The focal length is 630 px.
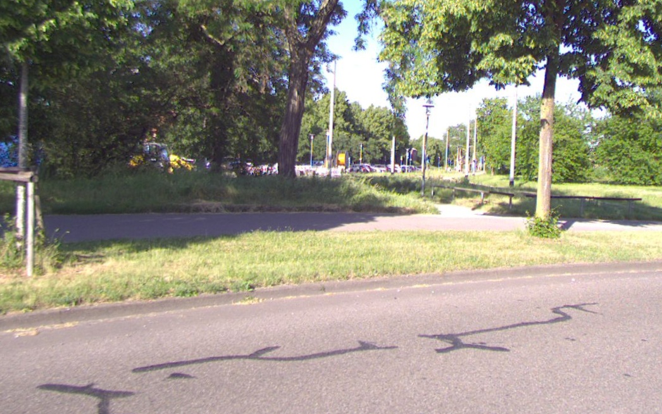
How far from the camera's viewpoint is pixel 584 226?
1719cm

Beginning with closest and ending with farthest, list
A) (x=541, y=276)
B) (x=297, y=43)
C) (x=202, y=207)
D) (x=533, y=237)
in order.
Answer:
(x=541, y=276) < (x=533, y=237) < (x=202, y=207) < (x=297, y=43)

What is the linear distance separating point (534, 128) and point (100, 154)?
45260 millimetres

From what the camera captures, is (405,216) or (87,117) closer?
(405,216)

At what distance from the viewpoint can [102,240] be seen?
10556 mm

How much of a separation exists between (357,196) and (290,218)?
4.31 m

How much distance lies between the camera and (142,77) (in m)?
28.0

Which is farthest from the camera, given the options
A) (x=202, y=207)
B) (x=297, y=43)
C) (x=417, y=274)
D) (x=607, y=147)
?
(x=607, y=147)

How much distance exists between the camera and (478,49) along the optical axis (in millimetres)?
13410

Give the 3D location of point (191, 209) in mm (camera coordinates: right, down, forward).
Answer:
(-3518, 48, 16035)

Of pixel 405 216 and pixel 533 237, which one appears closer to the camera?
pixel 533 237

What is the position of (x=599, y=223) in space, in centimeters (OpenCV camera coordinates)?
(785, 47, 1817)

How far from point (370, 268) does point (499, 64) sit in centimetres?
516

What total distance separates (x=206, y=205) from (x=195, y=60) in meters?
14.3

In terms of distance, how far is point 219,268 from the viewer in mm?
8370

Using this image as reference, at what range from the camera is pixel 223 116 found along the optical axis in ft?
93.2

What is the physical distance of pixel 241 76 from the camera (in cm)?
2604

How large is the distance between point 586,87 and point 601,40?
48.2 inches

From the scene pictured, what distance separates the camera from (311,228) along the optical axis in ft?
43.8

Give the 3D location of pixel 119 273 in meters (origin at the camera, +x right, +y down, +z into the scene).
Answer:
(-2.52, 0.76, 7.65)

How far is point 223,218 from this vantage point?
1471 cm

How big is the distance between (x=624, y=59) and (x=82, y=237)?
35.6 feet

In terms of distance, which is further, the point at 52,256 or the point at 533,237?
the point at 533,237
